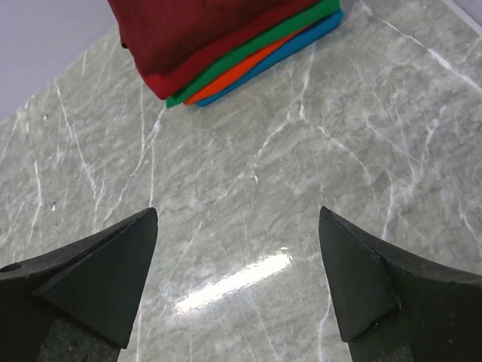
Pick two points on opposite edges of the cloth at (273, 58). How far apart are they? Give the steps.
Physical span ≈ 20.4 cm
Edges: (201, 106), (343, 14)
Apparent span = √((343 − 201)² + (106 − 14)²) = 169 px
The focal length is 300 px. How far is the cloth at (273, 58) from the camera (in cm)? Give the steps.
Depth = focal length × physical span ÷ apparent span = 300 × 20.4 ÷ 169 = 36.2 cm
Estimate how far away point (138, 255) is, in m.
0.124
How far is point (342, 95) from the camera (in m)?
0.322
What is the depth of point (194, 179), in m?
0.377
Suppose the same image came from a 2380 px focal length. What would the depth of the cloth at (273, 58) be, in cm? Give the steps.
Depth = focal length × physical span ÷ apparent span = 2380 × 20.4 ÷ 169 = 287.3 cm
